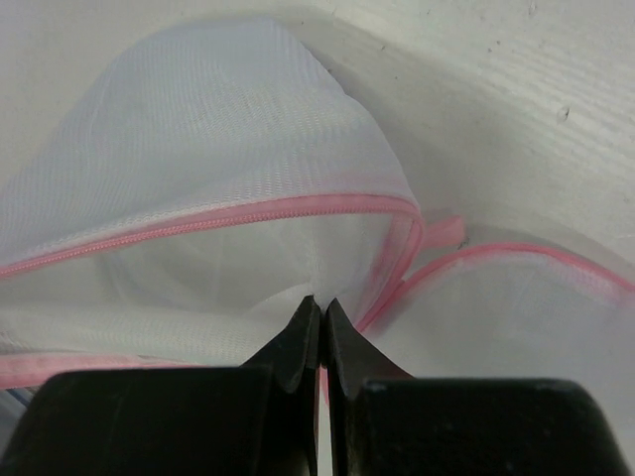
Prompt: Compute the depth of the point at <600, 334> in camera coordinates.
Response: About 167 millimetres

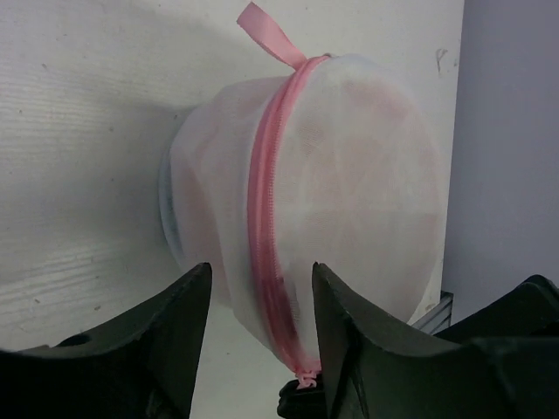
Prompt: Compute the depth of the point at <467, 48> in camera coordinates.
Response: About 625 millimetres

